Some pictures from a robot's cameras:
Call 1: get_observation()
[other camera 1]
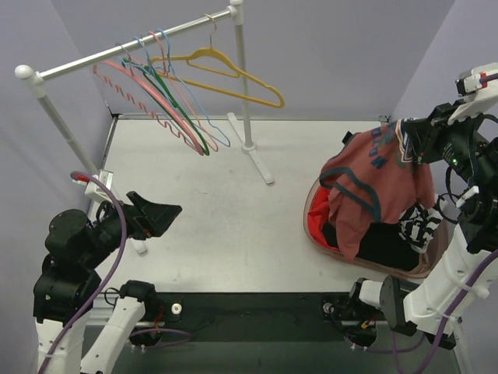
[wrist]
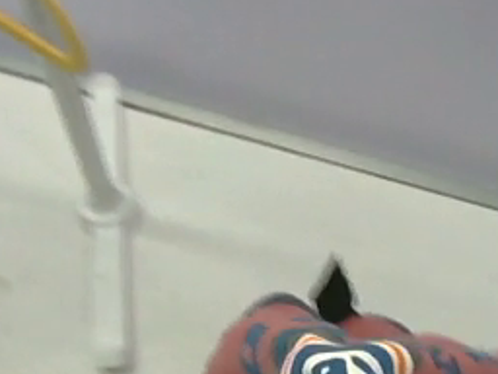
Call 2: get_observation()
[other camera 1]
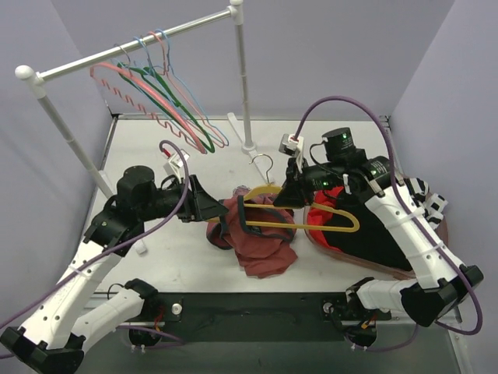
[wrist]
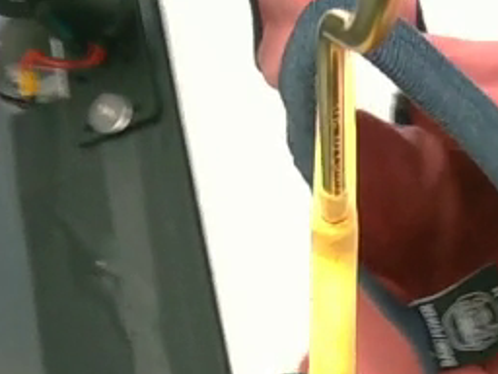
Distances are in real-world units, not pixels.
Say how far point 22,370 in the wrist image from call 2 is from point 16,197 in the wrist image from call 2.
128 mm.
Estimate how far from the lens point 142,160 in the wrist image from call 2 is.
546 mm.
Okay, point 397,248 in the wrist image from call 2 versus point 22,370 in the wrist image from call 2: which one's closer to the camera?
Point 397,248 in the wrist image from call 2.
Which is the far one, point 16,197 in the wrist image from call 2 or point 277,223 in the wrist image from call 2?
Point 16,197 in the wrist image from call 2.
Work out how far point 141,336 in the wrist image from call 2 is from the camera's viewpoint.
504 mm.
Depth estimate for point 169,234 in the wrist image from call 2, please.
519 mm.
